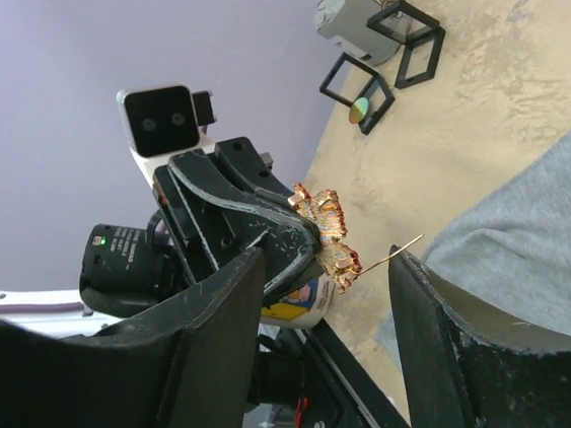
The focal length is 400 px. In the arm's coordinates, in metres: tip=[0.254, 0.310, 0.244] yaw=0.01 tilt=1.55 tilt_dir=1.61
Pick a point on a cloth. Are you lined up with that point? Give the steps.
Cloth: at (549, 250)
Going straight down, the gripper lands at: (336, 260)
Error right in the image ≈ -0.013 m, after correcting for the viewing angle (in raw pixels, the point is right of the landing spot)
Error up in the image ≈ 0.081 m
Image right, in the arm's axes = (cos(yaw), sin(yaw)) = (cos(0.01), sin(0.01)) = (1.000, 0.010)
Image up, in the arm's axes = (-sin(yaw), cos(yaw)) = (-0.010, 1.000)
Move = error right × image right + error up × image up = -0.013 × (1.000, 0.010) + 0.081 × (-0.010, 1.000) = (-0.014, 0.081) m
Goal = tip + move = (0.254, 0.310) + (-0.014, 0.081) = (0.240, 0.391) m
Distance to move = √((-0.014)² + 0.081²) = 0.082 m
Lined up (within 0.02 m)? 0.082 ≥ 0.02, so no
